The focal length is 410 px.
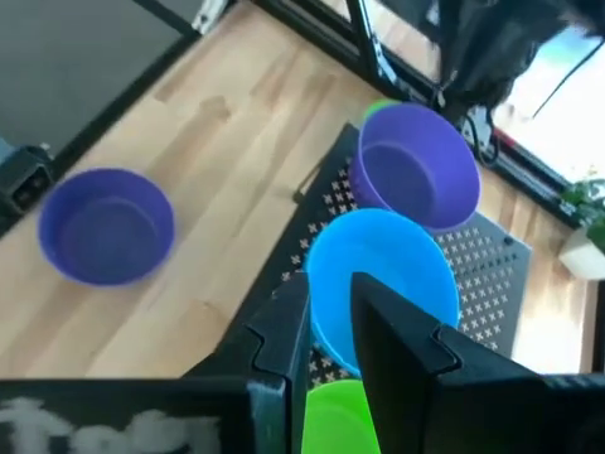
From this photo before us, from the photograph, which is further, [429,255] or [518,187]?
[518,187]

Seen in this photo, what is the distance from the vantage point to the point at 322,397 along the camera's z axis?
25.8cm

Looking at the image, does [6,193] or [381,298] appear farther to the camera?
[6,193]

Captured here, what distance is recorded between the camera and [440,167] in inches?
15.26

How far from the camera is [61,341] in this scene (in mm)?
372

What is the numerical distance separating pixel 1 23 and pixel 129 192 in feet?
4.534

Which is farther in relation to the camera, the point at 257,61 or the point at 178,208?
the point at 257,61

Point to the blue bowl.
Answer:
(385, 273)

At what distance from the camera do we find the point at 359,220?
30.0 cm

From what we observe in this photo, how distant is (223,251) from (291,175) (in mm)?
137

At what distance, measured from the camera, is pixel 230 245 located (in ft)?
1.526

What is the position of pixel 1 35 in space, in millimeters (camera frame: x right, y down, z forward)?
(-985, -626, 1326)

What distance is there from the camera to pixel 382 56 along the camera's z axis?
0.635 m

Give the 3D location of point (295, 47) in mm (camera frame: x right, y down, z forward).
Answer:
(-10, -270, 616)

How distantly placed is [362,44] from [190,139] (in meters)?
0.308

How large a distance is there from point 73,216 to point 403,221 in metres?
0.322

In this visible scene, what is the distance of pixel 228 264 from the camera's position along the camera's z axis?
1.498ft

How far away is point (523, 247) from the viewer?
1.360ft
